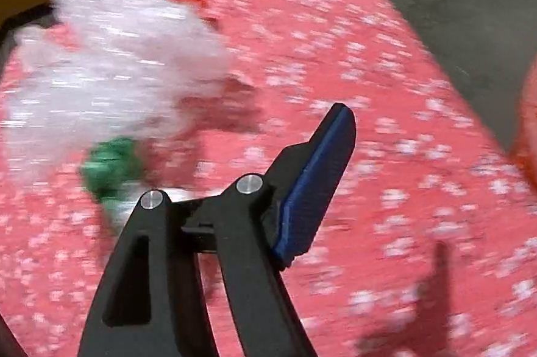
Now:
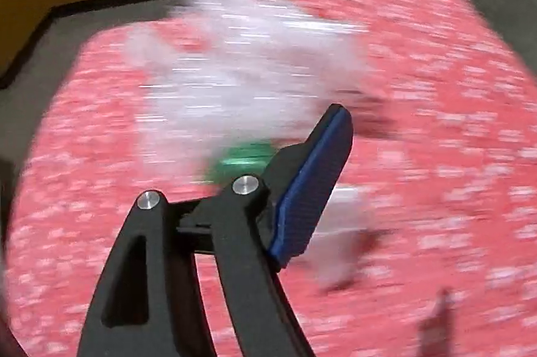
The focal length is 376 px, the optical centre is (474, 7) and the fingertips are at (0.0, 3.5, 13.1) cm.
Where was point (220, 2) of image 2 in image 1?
out of view
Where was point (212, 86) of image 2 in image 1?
[77, 86]
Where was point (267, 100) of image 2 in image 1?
[126, 96]
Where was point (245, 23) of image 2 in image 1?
[106, 16]
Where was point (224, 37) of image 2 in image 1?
[87, 33]
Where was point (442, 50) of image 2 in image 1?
[324, 26]
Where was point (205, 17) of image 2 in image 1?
[73, 13]
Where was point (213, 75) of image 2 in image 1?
[79, 73]
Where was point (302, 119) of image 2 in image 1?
[158, 114]
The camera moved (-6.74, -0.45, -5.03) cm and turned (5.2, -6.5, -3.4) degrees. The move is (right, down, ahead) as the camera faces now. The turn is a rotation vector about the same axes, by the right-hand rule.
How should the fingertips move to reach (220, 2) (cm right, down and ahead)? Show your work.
Same point in image 1: out of view, so can't triangulate
Estimated depth ≈ 21.5 cm
Right of the camera ≈ -17.4 cm
Down from the camera ≈ -0.4 cm
Offset = (right, down, depth) - fingertips = (-17.4, -0.4, 21.5) - (0.0, 3.5, 13.1) = (-17.4, -3.9, 8.4) cm
Between the fingers? no
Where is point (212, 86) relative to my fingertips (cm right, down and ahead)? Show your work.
Same point in image 1: (77, 86)
Lens distortion: too large to triangulate
Estimated depth ≈ 18.1 cm
Right of the camera ≈ -15.7 cm
Down from the camera ≈ 4.7 cm
Offset = (right, down, depth) - fingertips = (-15.7, 4.7, 18.1) - (0.0, 3.5, 13.1) = (-15.7, 1.2, 5.0) cm
Between the fingers? no
